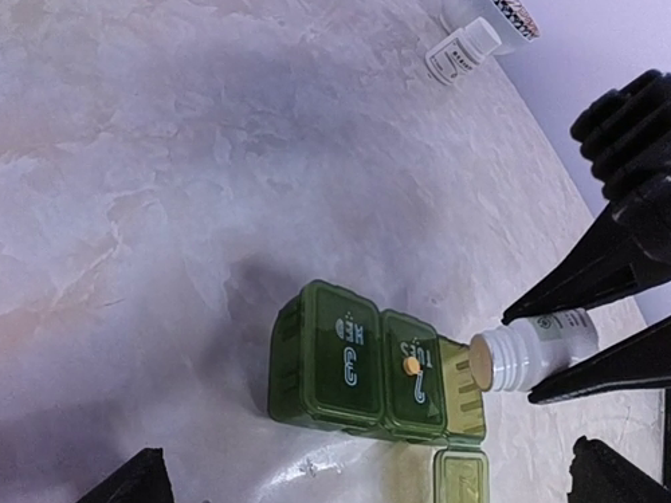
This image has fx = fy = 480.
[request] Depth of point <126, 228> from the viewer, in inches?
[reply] Roughly 5 inches.
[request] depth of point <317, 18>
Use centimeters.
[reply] I'd estimate 27 centimeters.
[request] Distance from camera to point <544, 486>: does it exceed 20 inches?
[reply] no
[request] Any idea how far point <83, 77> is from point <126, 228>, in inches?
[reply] About 2 inches apart.
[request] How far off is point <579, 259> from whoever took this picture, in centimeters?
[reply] Point <579, 259> sits about 15 centimeters away.
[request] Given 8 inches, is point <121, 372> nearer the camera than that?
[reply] yes
